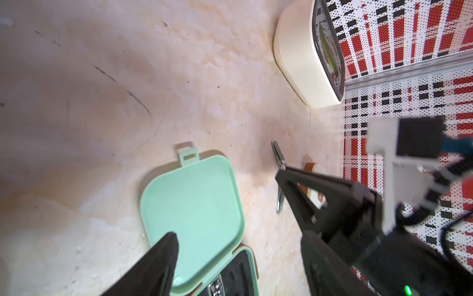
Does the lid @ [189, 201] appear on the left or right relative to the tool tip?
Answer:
Left
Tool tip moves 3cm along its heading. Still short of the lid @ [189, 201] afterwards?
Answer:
Yes
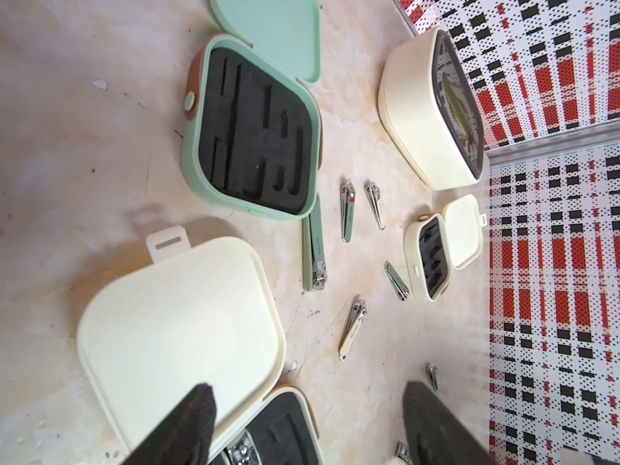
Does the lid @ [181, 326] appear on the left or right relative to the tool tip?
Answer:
Left
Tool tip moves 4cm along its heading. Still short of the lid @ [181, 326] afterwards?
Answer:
Yes
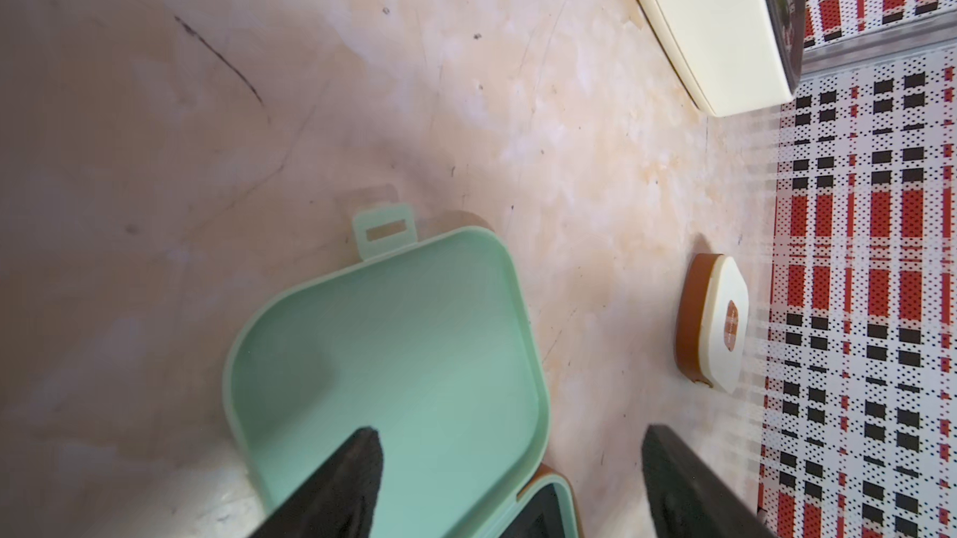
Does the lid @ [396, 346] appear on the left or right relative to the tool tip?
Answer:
Left
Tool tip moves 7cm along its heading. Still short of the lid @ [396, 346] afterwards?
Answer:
No
